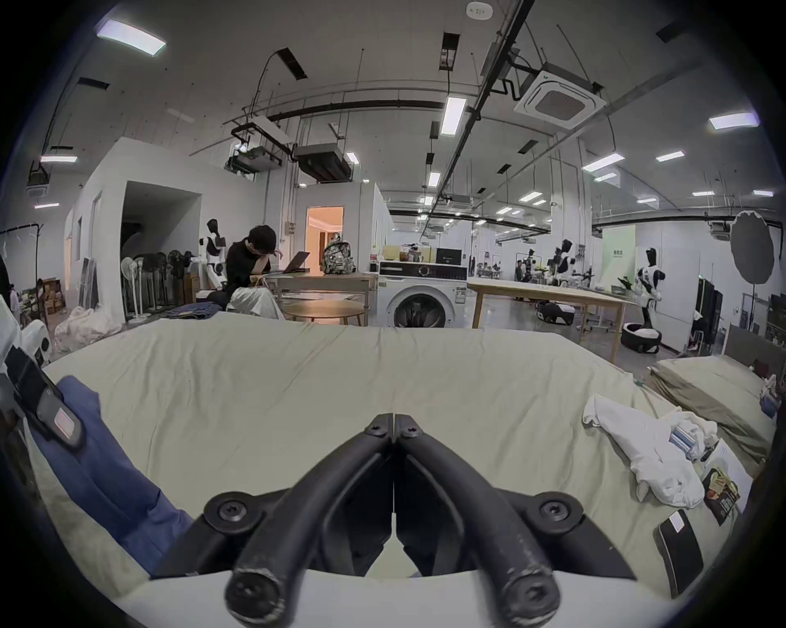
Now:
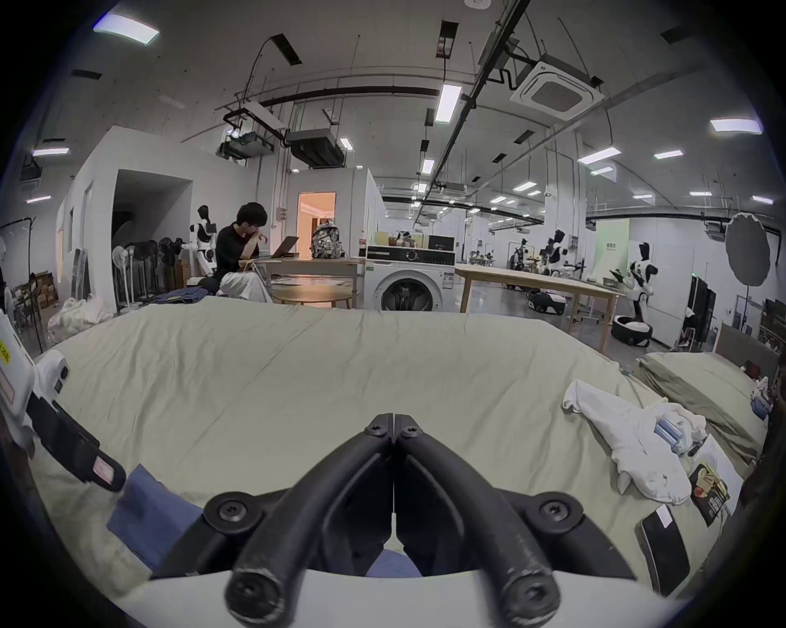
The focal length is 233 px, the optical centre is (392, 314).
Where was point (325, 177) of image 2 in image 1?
[332, 191]
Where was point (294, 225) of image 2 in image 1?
[303, 240]
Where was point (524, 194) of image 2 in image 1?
[530, 204]
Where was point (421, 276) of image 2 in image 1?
[433, 291]
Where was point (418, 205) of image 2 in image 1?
[424, 218]
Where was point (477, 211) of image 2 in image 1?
[483, 223]
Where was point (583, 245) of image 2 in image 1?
[590, 253]
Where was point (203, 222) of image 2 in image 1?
[212, 236]
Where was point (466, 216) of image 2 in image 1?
[473, 227]
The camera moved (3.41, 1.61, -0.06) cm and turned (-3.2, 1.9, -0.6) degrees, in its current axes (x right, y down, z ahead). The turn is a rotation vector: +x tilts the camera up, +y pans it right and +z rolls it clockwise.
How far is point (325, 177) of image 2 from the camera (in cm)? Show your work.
Match in image 1: (332, 191)
Lens distortion: too large to triangulate
Depth ≈ 571.0 cm
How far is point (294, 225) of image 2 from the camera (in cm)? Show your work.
Match in image 1: (303, 240)
Lens distortion: too large to triangulate
Depth ≈ 607.8 cm
